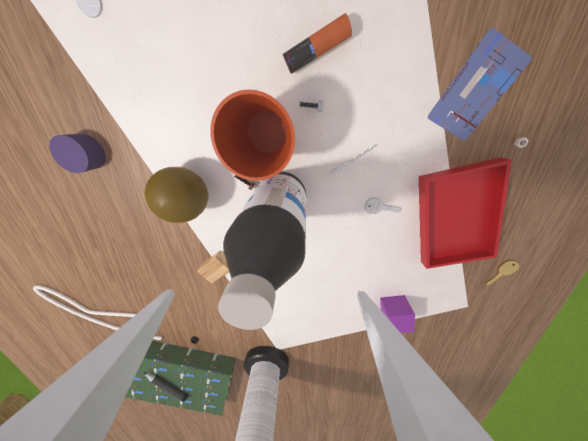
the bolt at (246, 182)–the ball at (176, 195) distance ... 8.1 centimetres
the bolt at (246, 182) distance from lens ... 27.4 centimetres
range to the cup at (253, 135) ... 25.2 centimetres
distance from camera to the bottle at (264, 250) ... 13.8 centimetres
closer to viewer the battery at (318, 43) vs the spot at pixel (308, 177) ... the battery at (318, 43)
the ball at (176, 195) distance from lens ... 22.9 centimetres
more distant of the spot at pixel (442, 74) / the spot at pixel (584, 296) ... the spot at pixel (584, 296)
